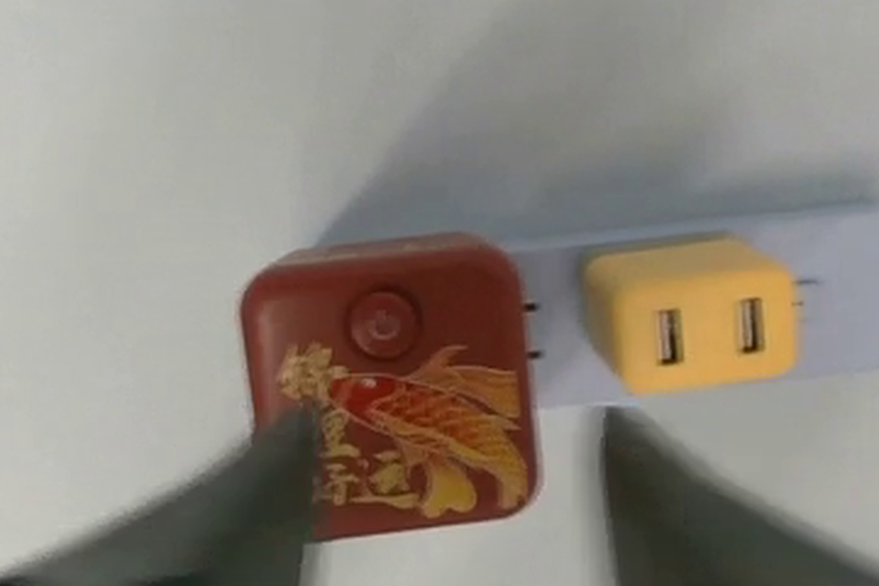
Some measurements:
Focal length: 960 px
**Question:** In image coordinates where y increases downward, which object has the bigger y value: the red plug cube at (389,382) or the pale blue power strip?
**Answer:** the red plug cube

**Question:** Sorting the red plug cube at (389,382) and the pale blue power strip by pixel x in descending order, which comes first, the red plug cube at (389,382) or the pale blue power strip?
**Answer:** the pale blue power strip

**Question:** Were the yellow adapter swapped with the pale blue power strip, would the yellow adapter move toward the right side of the frame?
**Answer:** yes

**Question:** Suppose the yellow adapter is centered in the frame; which way should the camera turn to center the red plug cube at (389,382) instead, right or left?
**Answer:** left

